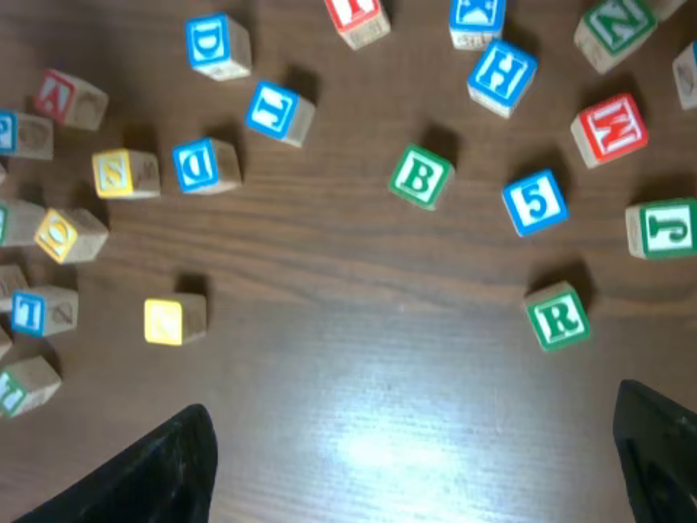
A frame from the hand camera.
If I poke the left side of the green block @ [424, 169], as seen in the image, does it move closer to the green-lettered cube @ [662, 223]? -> Yes.
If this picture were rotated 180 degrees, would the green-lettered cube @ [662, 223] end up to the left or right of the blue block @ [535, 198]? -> Left.
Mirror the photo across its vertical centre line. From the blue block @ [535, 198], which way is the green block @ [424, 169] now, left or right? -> Right.
